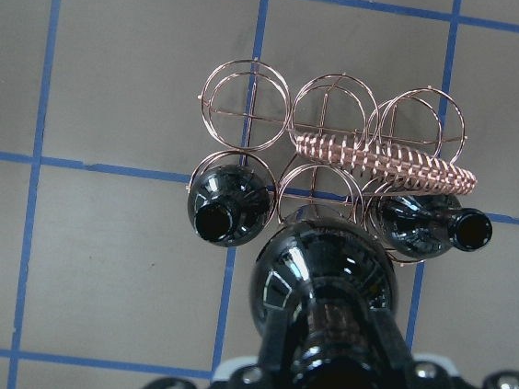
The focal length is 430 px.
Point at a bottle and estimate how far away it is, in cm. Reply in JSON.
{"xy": [227, 197], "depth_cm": 29.5}
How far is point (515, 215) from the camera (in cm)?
54.8
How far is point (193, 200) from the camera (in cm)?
36.0
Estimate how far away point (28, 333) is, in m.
0.52
